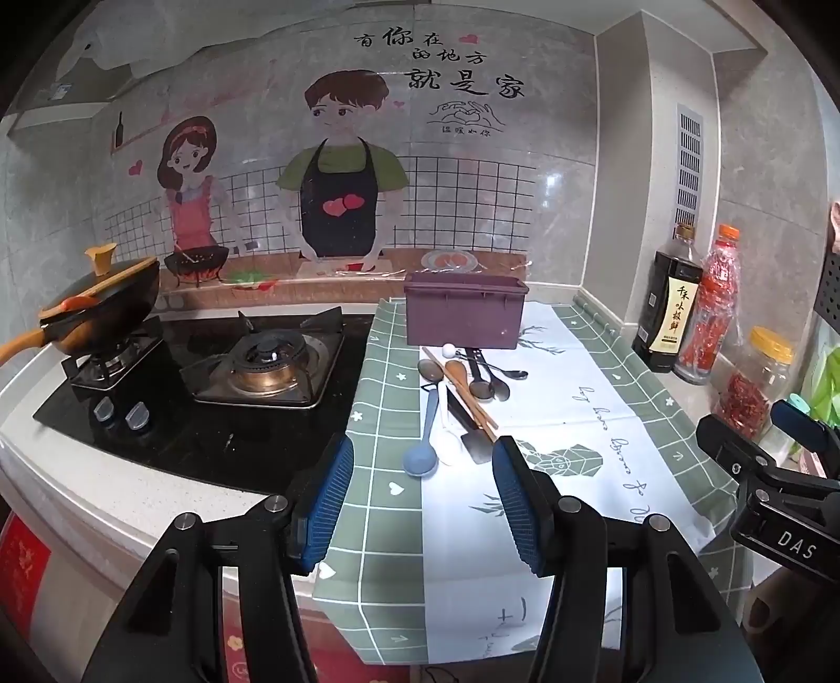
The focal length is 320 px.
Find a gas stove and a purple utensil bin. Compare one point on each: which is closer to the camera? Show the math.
Gas stove: pixel (240, 402), depth ≈ 38.0 cm
Purple utensil bin: pixel (462, 309), depth ≈ 49.2 cm
Compare the depths: 38.0 < 49.2
Closer: gas stove
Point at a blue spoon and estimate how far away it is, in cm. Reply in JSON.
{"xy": [421, 458], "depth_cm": 32.6}
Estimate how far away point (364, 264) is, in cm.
66.1
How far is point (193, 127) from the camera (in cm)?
46.1
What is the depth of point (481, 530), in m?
0.252
